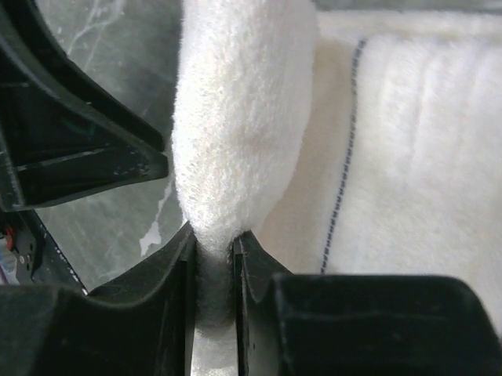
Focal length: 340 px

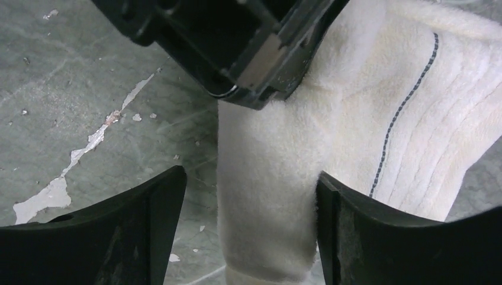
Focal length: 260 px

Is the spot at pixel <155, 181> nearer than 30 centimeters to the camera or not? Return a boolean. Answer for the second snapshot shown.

true

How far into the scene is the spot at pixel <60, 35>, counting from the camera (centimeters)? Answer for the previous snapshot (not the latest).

30.3 centimeters

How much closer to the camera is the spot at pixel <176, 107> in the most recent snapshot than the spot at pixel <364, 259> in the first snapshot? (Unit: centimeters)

2.6 centimeters

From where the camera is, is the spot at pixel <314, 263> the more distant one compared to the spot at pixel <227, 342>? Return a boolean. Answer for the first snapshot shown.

true

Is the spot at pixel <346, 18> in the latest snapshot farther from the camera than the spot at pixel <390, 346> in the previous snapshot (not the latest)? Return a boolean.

true

